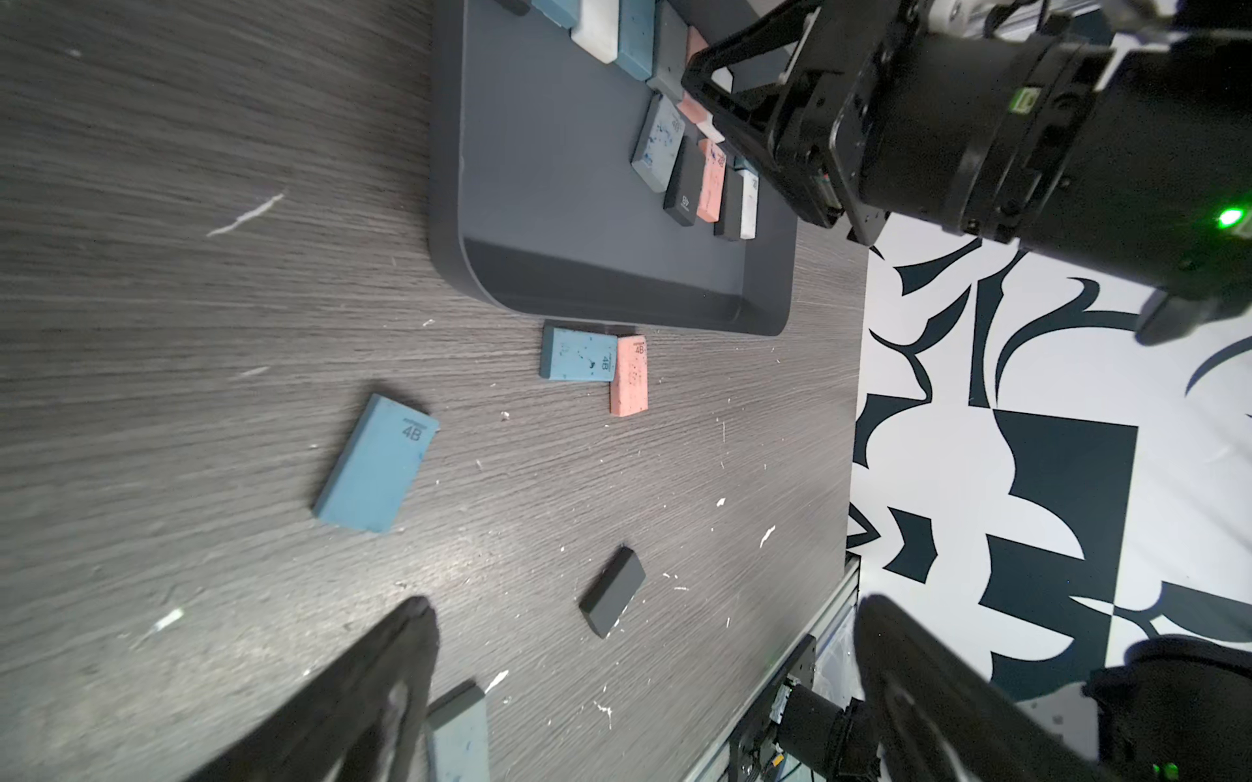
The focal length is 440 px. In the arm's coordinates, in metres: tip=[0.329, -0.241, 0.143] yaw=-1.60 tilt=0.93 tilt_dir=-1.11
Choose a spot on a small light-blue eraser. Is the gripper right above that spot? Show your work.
Small light-blue eraser: at (380, 460)
Where the gripper would land: (409, 498)
Offset right in the picture ≈ -0.009 m
Offset up in the picture ≈ 0.017 m
Picture right, in the arm's axes = (cos(yaw), sin(yaw)) = (cos(-1.60), sin(-1.60)) = (-0.029, -1.000)
Picture up, in the arm's axes = (-sin(yaw), cos(yaw)) = (1.000, -0.029)
Move = offset right × picture right + offset up × picture up = -0.009 × (-0.029, -1.000) + 0.017 × (1.000, -0.029) = (0.017, 0.009) m
Target = tip + move = (0.329, -0.241) + (0.017, 0.009) = (0.346, -0.232) m
Distance to move = √(0.017² + 0.009²) = 0.019 m
Lined up (within 0.02 m)? 0.019 < 0.02, so yes
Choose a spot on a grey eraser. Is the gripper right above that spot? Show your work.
Grey eraser: at (671, 28)
Where the gripper would land: (409, 498)
Offset right in the picture ≈ 0.151 m
Offset up in the picture ≈ 0.228 m
Picture right, in the arm's axes = (cos(yaw), sin(yaw)) = (cos(-1.60), sin(-1.60)) = (-0.029, -1.000)
Picture up, in the arm's axes = (-sin(yaw), cos(yaw)) = (1.000, -0.029)
Move = offset right × picture right + offset up × picture up = 0.151 × (-0.029, -1.000) + 0.228 × (1.000, -0.029) = (0.224, -0.158) m
Target = tip + move = (0.329, -0.241) + (0.224, -0.158) = (0.553, -0.399) m
Distance to move = √(0.224² + (-0.158)²) = 0.274 m
Lined up (within 0.02 m)? 0.274 ≥ 0.02, so no
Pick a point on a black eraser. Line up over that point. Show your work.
Black eraser: at (619, 582)
Where the gripper would land: (409, 498)
Offset right in the picture ≈ 0.121 m
Offset up in the picture ≈ -0.083 m
Picture right, in the arm's axes = (cos(yaw), sin(yaw)) = (cos(-1.60), sin(-1.60)) = (-0.029, -1.000)
Picture up, in the arm's axes = (-sin(yaw), cos(yaw)) = (1.000, -0.029)
Move = offset right × picture right + offset up × picture up = 0.121 × (-0.029, -1.000) + (-0.083) × (1.000, -0.029) = (-0.087, -0.119) m
Target = tip + move = (0.329, -0.241) + (-0.087, -0.119) = (0.242, -0.360) m
Distance to move = √((-0.087)² + (-0.119)²) = 0.147 m
Already lined up (within 0.02 m)? 0.147 ≥ 0.02, so no
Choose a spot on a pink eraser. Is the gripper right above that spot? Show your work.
Pink eraser: at (628, 392)
Where the gripper would land: (409, 498)
Offset right in the picture ≈ 0.126 m
Offset up in the picture ≈ 0.028 m
Picture right, in the arm's axes = (cos(yaw), sin(yaw)) = (cos(-1.60), sin(-1.60)) = (-0.029, -1.000)
Picture up, in the arm's axes = (-sin(yaw), cos(yaw)) = (1.000, -0.029)
Move = offset right × picture right + offset up × picture up = 0.126 × (-0.029, -1.000) + 0.028 × (1.000, -0.029) = (0.024, -0.127) m
Target = tip + move = (0.329, -0.241) + (0.024, -0.127) = (0.353, -0.368) m
Distance to move = √(0.024² + (-0.127)²) = 0.129 m
Lined up (within 0.02 m)? 0.129 ≥ 0.02, so no
